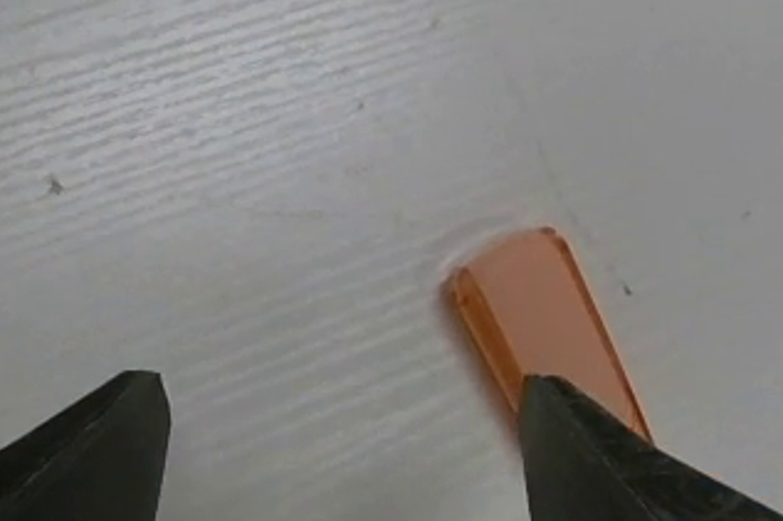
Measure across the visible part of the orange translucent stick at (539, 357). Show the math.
Physical size ≈ 2.6 cm
Endpoints: (496, 379), (604, 325)
Apparent size = √((604 − 496)² + (379 − 325)²) = 121 px
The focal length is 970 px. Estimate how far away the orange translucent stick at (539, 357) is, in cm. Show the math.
Depth = focal length × physical size ÷ apparent size = 970 × 2.6 ÷ 121 = 20.8 cm
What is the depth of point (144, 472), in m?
0.137
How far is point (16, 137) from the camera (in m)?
0.186
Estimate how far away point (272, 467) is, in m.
0.195
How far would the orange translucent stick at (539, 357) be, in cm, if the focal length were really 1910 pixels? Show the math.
Depth = focal length × physical size ÷ apparent size = 1910 × 2.6 ÷ 121 = 41.0 cm
